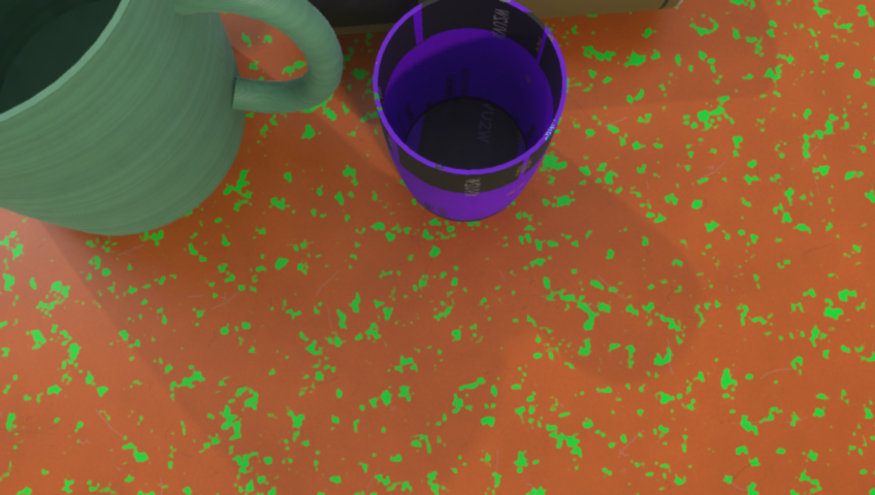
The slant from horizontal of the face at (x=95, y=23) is 0°.
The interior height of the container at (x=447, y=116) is 6.8 cm.
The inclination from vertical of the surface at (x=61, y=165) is 1°.
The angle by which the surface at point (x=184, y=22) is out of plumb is 1°.
